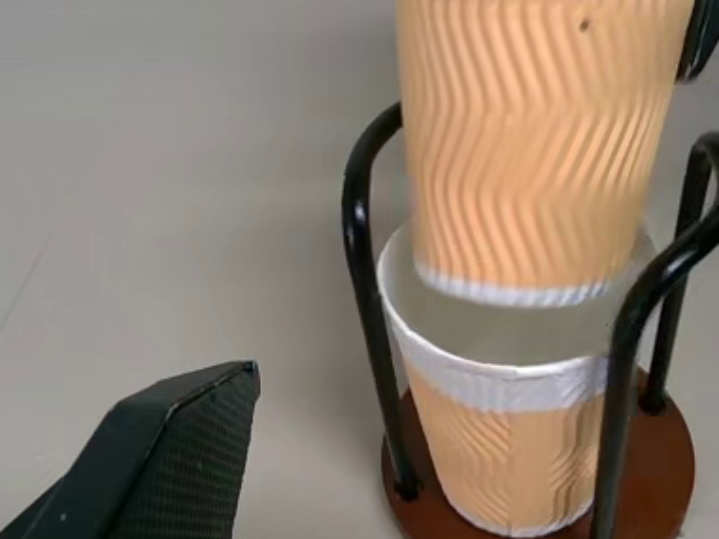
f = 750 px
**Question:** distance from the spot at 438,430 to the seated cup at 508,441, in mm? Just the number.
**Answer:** 22

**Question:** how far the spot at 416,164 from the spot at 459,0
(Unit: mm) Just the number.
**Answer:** 39

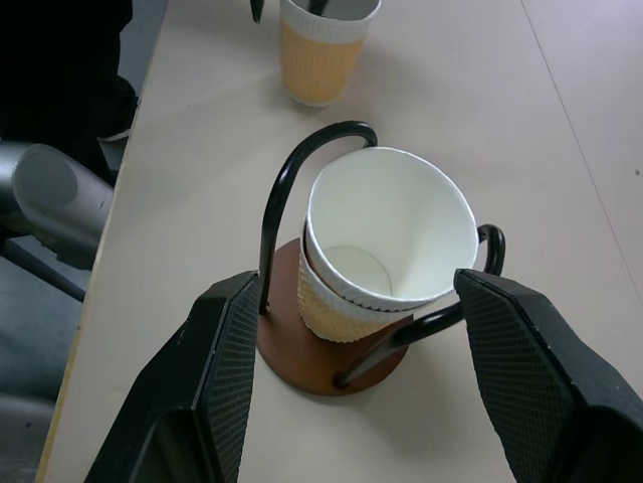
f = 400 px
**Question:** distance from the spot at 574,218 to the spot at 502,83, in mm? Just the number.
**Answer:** 157

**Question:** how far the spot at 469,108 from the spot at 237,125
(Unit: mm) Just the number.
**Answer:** 215

